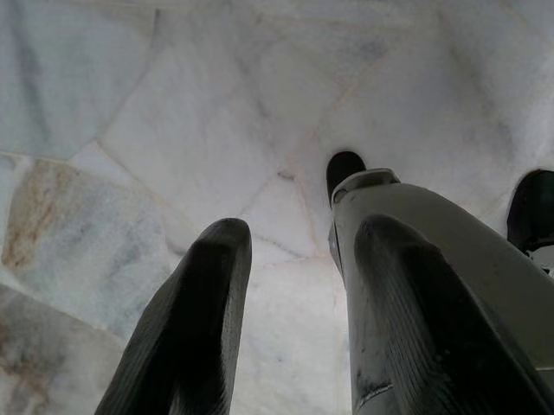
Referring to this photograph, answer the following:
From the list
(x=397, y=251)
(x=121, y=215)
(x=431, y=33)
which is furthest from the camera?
(x=121, y=215)

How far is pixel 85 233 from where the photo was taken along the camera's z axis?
0.724m

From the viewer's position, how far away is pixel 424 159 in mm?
594

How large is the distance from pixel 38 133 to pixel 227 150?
0.402 metres

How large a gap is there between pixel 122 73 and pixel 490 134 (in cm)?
66.8

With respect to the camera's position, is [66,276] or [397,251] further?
[66,276]

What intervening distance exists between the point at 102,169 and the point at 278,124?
36.3cm

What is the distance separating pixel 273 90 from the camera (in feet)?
2.031

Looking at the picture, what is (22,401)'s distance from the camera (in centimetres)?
82.0

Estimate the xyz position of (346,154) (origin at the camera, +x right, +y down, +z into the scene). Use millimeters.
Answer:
(115, -86, 606)

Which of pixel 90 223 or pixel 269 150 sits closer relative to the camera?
pixel 269 150

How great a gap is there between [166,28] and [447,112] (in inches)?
20.41

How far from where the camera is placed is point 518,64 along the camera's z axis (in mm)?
567

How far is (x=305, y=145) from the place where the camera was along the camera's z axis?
0.618 m

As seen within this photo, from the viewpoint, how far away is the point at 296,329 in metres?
0.681

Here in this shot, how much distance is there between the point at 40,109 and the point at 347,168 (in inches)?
24.68

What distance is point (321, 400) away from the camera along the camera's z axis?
2.281 ft

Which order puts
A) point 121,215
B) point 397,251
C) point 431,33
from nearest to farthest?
point 397,251
point 431,33
point 121,215

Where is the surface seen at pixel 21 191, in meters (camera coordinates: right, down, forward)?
(-0.545, -0.027, 0.739)

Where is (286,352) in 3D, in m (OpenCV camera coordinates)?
(0.012, 0.291, 0.692)

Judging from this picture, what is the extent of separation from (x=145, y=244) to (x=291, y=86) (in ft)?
1.362

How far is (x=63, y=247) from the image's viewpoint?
0.739 metres

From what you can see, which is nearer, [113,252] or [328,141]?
[328,141]
